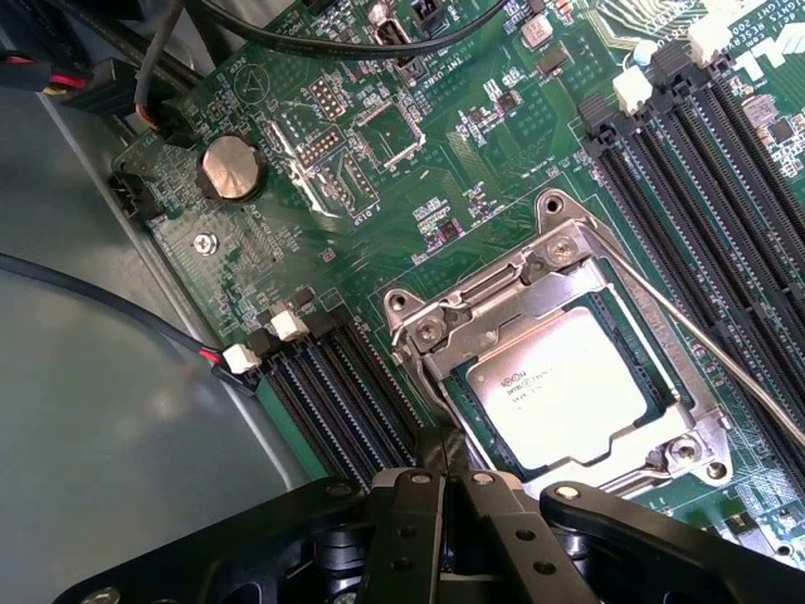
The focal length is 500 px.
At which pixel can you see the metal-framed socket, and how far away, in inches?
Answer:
(551, 257), 6 in
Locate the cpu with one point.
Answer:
(570, 380)
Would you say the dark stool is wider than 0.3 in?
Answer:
This image doesn't seem to have a dark stool in it.
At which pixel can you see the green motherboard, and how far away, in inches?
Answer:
(416, 165), 6 in
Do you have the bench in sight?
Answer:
no
